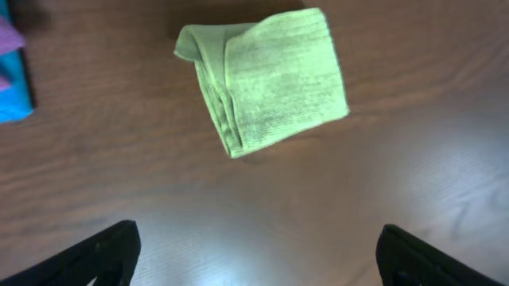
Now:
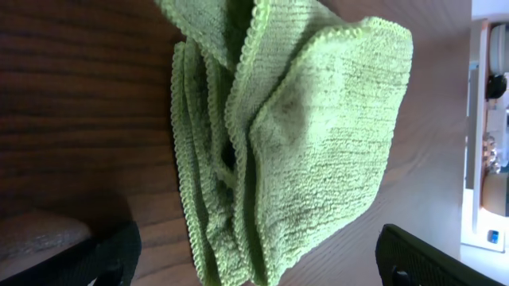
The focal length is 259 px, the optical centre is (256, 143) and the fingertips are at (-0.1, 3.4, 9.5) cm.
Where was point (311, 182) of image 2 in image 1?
[271, 105]
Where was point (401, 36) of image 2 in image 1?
[298, 16]
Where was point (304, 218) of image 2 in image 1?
[267, 123]
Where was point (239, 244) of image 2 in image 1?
[233, 134]
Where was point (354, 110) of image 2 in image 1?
[291, 61]
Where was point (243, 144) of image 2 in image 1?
[222, 95]
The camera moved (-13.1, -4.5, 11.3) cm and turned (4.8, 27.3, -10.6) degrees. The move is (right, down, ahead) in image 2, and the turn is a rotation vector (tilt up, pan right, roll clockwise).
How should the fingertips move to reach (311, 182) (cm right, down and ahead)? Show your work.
Match in image 1: (271, 105)
Lens distortion: small
Corrected for the turn = (271, 105) rotated by (-4.8, -27.3, 10.6) degrees = (147, 116)
Shift in x = 147 - 311 = -164 px
Pixels from centre = 147 - 256 = -109 px
Depth = (focal length * move right - pixels from centre * move ahead) / shift = (259 * (-13.1) - (-109) * 11.3) / (-164) = (-3392.9 - (-1231.7)) / (-164) = -2161.2 / (-164) = 13.2 cm
Right of the camera = (x - centre x) * depth / focal length = (311 - 256) * 13.2 / 259 = 2.8 cm
Down from the camera = (y - centre y) * depth / focal length = (182 - 143) * 13.2 / 259 = 2.0 cm
Offset = (right, down, depth) - fingertips = (2.8, 2.0, 13.2) - (-0.1, 3.4, 9.5) = (2.9, -1.4, 3.7) cm
Would the fingertips close on that exact spot? no
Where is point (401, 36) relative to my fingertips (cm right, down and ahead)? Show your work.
Match in image 1: (298, 16)
Lens distortion: small
Corrected for the turn = (298, 16) rotated by (-4.8, -27.3, 10.6) degrees = (194, 38)
Shift in x = 194 - 401 = -207 px
Pixels from centre = 194 - 256 = -62 px
Depth = (focal length * move right - pixels from centre * move ahead) / shift = (259 * (-13.1) - (-62) * 11.3) / (-207) = (-3392.9 - (-700.6)) / (-207) = -2692.3 / (-207) = 13.0 cm
Right of the camera = (x - centre x) * depth / focal length = (401 - 256) * 13.0 / 259 = 7.3 cm
Down from the camera = (y - centre y) * depth / focal length = (36 - 143) * 13.0 / 259 = -5.4 cm
Offset = (right, down, depth) - fingertips = (7.3, -5.4, 13.0) - (-0.1, 3.4, 9.5) = (7.4, -8.8, 3.5) cm
Would the fingertips close on that exact spot? no
